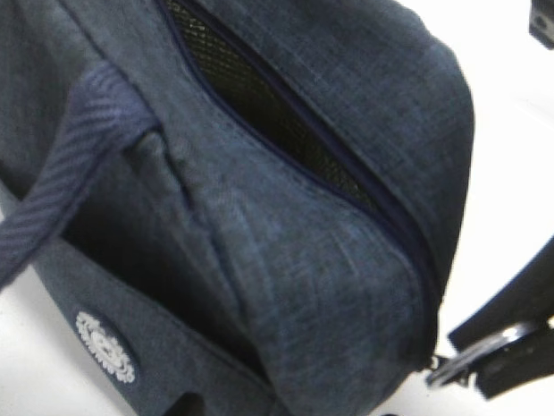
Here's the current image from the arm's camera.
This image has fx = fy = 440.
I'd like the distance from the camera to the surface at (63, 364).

It's about 9 inches away.

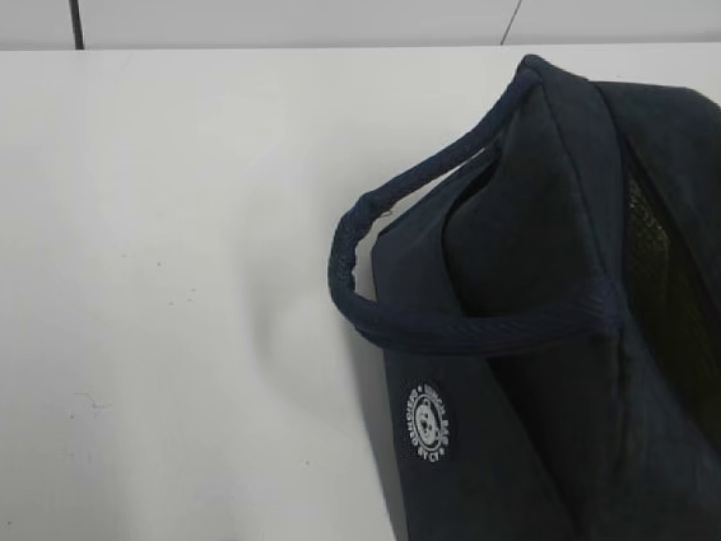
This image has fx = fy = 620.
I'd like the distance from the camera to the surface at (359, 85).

It's about 18 inches away.

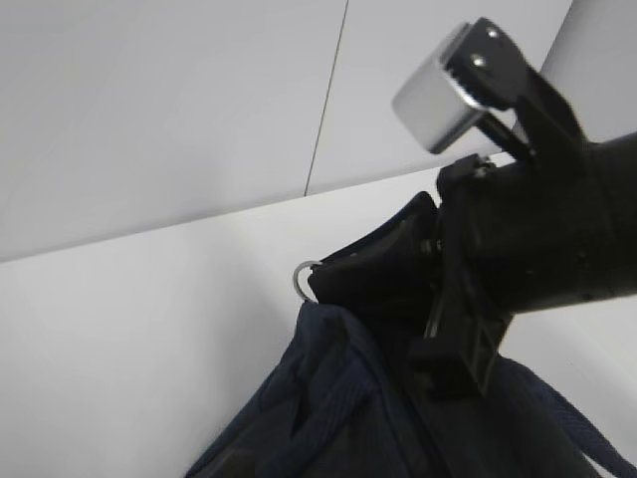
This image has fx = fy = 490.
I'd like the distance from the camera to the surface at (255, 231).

It's about 20 inches away.

